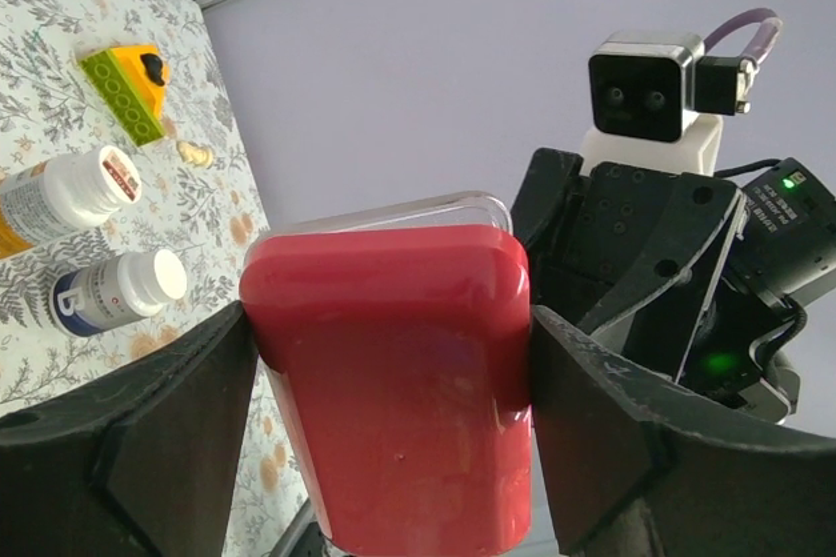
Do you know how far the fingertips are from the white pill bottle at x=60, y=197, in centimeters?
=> Estimated at 28.6cm.
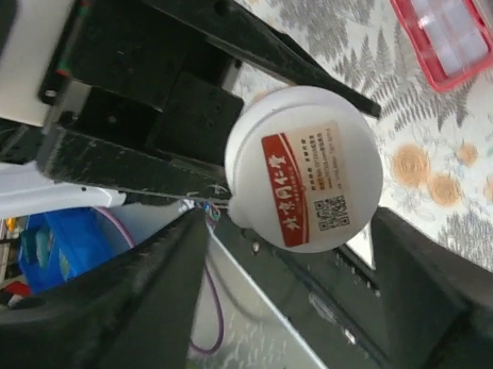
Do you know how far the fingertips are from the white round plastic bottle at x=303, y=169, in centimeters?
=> Estimated at 3.3cm.
